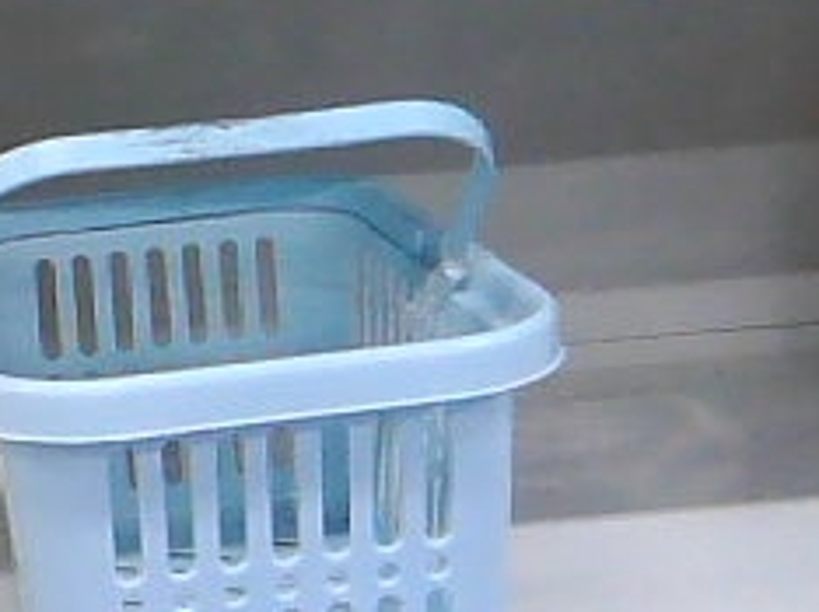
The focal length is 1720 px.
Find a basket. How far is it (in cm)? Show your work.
Location: (236, 382)
Opposite edges: (0, 469), (508, 414)
Size in pixels = √((508 - 0)² + (469 - 414)²) = 511 px
Real size ≈ 15.9 cm
Depth = focal length · real size / size in pixels = 1720 · 15.9 / 511 = 53.5 cm
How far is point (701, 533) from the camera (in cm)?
73.9
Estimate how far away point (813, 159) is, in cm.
93.8
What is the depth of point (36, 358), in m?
0.75
